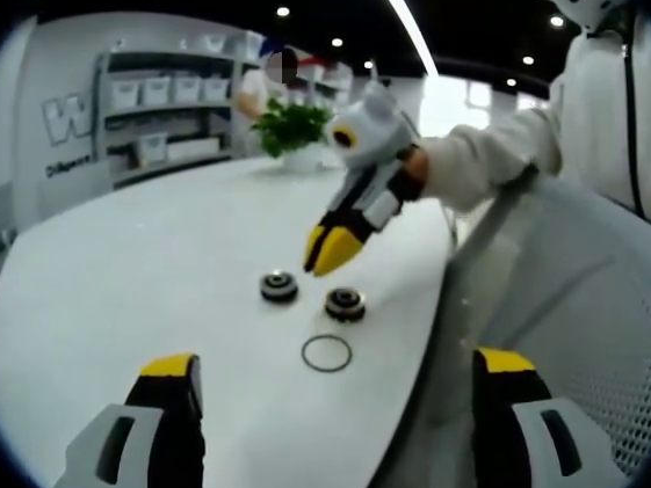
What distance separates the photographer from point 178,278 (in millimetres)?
287

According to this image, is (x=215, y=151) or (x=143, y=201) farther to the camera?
(x=215, y=151)

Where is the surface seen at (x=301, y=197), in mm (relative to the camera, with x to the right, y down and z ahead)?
(-65, -123, 644)

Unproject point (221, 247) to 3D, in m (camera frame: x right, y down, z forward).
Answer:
(-0.169, 0.006, 0.374)

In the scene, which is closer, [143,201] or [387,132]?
[387,132]

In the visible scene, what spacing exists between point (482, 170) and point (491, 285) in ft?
0.461

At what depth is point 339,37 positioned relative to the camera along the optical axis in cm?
338.7

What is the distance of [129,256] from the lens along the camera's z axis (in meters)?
0.324

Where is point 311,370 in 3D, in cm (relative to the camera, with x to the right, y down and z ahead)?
(-1.2, 10.6, 18.8)

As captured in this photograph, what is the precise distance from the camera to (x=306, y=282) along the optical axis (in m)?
0.305

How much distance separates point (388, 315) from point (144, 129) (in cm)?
283.5

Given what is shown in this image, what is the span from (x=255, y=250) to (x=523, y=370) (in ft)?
1.180

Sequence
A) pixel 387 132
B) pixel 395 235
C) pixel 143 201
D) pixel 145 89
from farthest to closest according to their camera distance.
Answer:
pixel 145 89, pixel 143 201, pixel 395 235, pixel 387 132

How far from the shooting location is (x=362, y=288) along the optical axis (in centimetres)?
29.8

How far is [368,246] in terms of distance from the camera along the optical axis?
40.0 centimetres

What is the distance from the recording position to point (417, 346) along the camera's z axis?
21.3 centimetres

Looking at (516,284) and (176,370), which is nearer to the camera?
(176,370)

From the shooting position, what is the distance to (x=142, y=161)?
1725 millimetres

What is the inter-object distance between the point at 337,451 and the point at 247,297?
0.634ft

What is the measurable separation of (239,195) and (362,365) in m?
0.583

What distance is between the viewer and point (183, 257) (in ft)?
1.103

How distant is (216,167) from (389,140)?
111.9 centimetres

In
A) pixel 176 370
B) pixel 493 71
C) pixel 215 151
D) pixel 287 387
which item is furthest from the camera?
pixel 493 71
